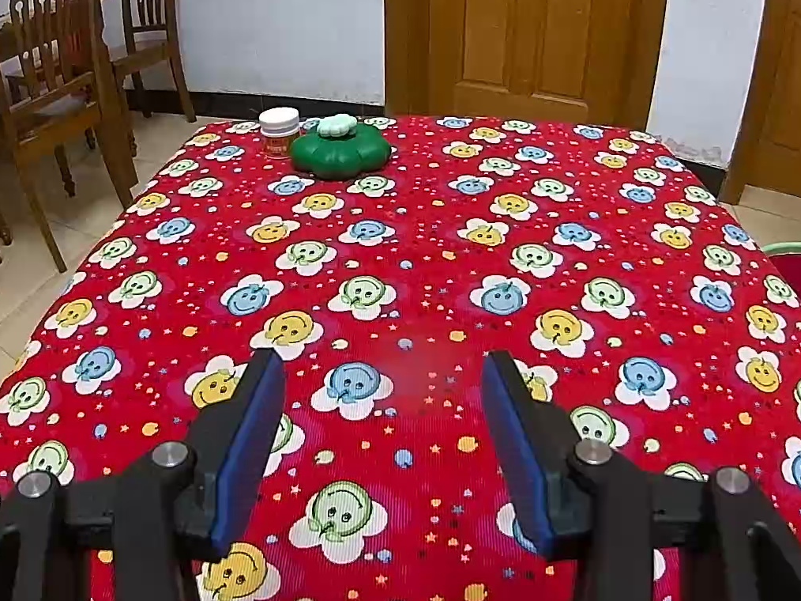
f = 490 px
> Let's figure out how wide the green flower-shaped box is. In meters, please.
0.090
